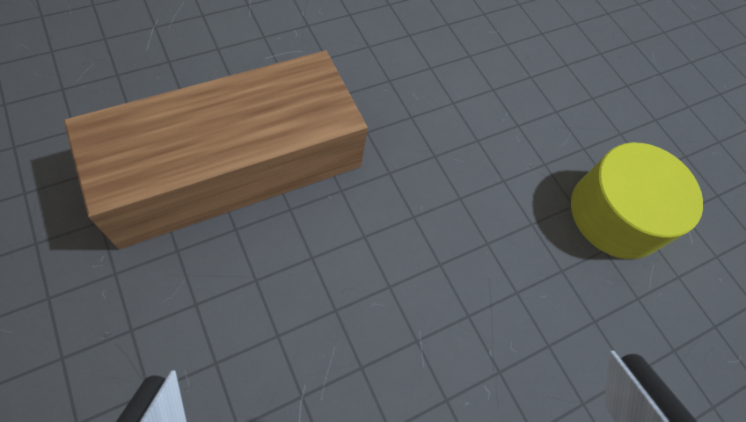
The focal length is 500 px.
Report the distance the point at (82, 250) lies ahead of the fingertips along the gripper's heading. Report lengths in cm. about 8.0 centimetres
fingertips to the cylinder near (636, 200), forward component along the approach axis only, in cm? about 9.1 centimetres
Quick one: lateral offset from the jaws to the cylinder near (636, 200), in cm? right by 8.5 centimetres
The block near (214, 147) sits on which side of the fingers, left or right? left
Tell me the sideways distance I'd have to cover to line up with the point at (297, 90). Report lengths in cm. left by 2.9 centimetres
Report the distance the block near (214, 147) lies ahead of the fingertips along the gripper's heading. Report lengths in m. about 0.083 metres
